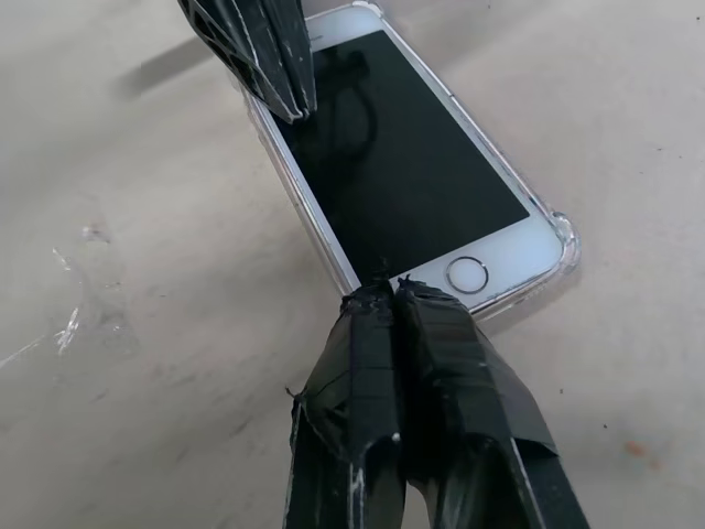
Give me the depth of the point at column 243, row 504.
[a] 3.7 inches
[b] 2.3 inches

a

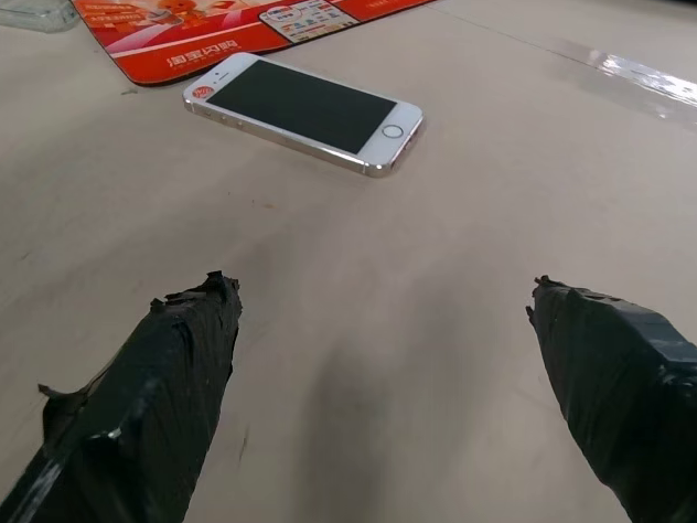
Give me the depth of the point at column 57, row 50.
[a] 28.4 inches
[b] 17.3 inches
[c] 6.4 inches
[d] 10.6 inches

d

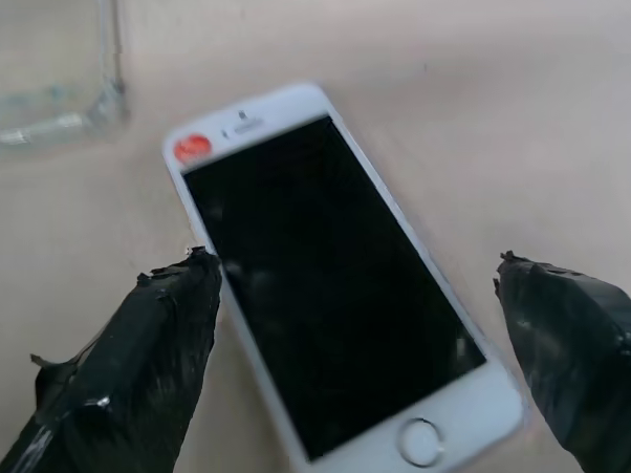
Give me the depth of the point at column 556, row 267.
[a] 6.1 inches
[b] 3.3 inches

b

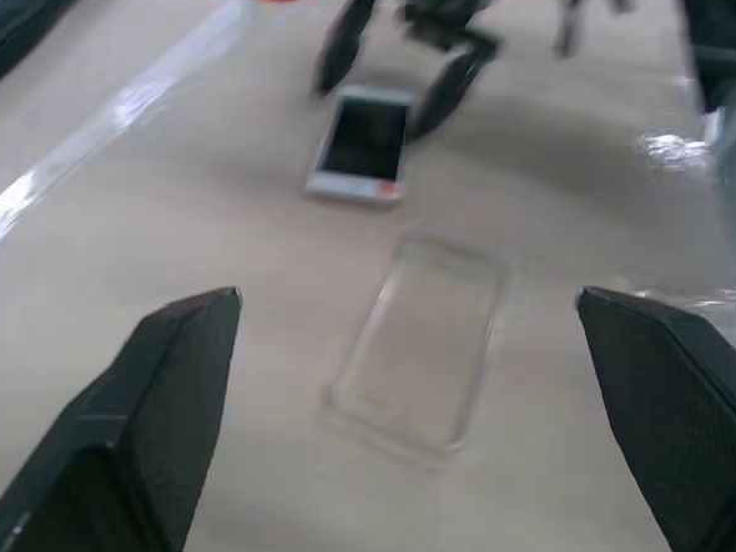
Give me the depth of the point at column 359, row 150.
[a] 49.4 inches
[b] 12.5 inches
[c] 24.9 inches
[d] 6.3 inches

b

